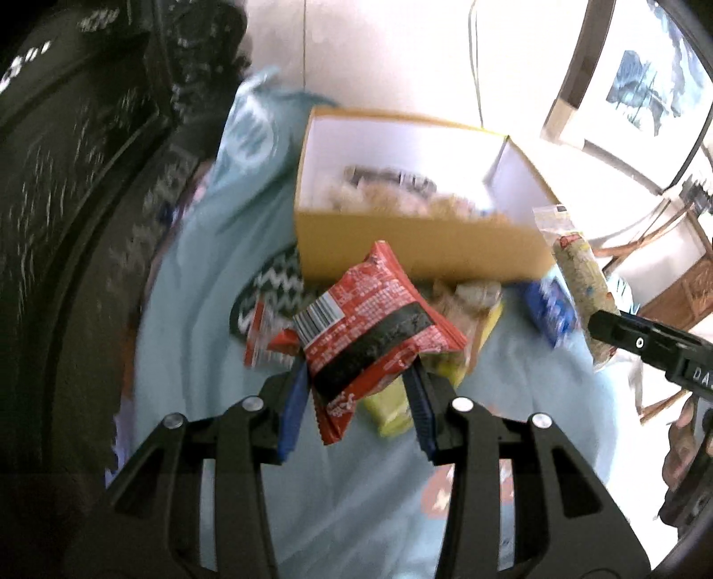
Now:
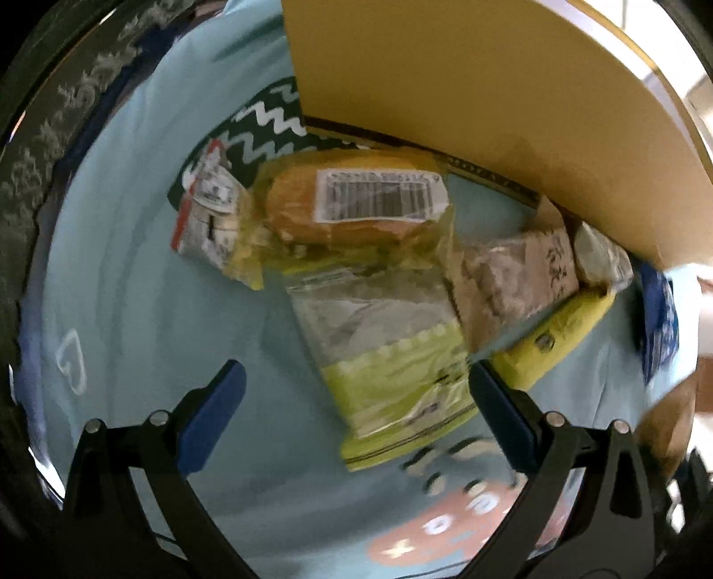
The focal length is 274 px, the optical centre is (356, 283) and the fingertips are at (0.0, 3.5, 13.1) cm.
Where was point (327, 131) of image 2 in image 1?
[316, 283]
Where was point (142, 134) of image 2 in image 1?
[184, 291]
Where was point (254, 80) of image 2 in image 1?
[257, 249]
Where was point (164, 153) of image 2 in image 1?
[211, 304]
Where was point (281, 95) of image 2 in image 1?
[281, 262]
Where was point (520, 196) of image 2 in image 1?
[424, 285]
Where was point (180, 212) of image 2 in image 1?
[247, 345]
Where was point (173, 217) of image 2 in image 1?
[239, 347]
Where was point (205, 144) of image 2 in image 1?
[243, 298]
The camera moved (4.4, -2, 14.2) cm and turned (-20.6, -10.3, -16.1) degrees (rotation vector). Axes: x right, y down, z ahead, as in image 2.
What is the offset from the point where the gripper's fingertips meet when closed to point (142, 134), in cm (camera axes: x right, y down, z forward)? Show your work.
Same point in image 1: (184, 291)
Lens distortion: too large to triangulate
Depth ~ 14.8 cm
Right of the camera ~ -17.6 cm
Down from the camera ~ -12.3 cm
From the fingertips = (right, down, depth) - fingertips = (-17.6, -12.3, 14.8) - (0.0, 3.5, 13.1) = (-17.6, -15.8, 1.7) cm
Between the fingers? no
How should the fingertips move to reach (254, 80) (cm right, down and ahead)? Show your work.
Same point in image 1: (257, 249)
Lens distortion: too large to triangulate
Depth ~ 16.1 cm
Right of the camera ~ -8.0 cm
Down from the camera ~ -16.1 cm
From the fingertips = (right, down, depth) - fingertips = (-8.0, -16.1, 16.1) - (0.0, 3.5, 13.1) = (-8.0, -19.6, 3.0) cm
Between the fingers? no
